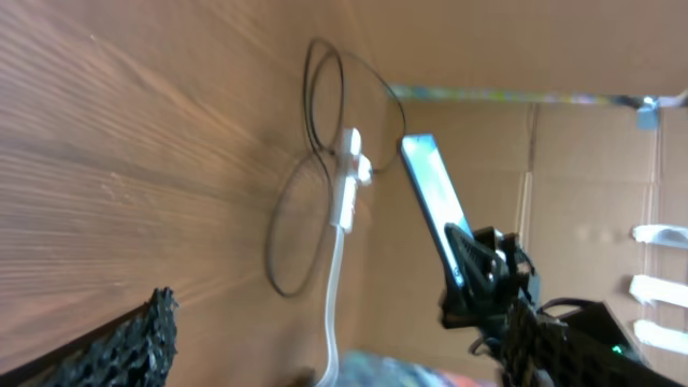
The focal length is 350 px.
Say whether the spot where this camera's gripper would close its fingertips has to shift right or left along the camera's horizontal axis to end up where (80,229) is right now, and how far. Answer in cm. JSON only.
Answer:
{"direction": "left", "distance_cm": 17.0}

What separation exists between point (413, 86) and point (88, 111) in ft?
3.24

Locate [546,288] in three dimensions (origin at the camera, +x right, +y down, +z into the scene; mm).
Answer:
(558, 262, 959)

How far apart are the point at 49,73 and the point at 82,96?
2.0 cm

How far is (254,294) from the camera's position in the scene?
0.45 m

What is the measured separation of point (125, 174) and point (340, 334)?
2.496 ft

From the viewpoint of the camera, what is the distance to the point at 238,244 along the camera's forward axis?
400mm

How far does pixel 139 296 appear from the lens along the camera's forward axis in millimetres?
274

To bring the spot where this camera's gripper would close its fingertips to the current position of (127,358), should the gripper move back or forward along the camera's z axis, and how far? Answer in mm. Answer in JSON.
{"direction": "back", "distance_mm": 20}

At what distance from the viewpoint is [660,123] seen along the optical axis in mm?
934

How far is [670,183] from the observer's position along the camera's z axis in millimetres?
914

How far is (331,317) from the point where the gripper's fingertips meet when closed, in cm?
74.6

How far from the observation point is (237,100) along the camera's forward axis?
1.207 ft

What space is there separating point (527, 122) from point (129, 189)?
106.2 centimetres

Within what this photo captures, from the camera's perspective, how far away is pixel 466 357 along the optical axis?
3.241ft

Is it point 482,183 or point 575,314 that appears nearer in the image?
point 575,314

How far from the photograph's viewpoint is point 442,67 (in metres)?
0.94

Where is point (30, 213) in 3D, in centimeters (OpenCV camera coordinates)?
(-17.8, 1.1, 19.6)

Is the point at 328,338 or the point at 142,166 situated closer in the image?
the point at 142,166

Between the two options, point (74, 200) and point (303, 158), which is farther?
point (303, 158)

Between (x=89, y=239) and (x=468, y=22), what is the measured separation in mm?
780

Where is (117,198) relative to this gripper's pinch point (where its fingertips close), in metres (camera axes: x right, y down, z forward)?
(-0.161, -0.031, 0.152)

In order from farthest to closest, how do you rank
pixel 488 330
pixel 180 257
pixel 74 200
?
pixel 488 330 → pixel 180 257 → pixel 74 200

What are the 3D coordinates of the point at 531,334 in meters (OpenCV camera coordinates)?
(0.045, 0.034, 0.084)

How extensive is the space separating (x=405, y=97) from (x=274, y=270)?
2.720 ft

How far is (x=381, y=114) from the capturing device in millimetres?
1067

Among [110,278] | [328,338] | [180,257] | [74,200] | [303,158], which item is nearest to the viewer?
[74,200]
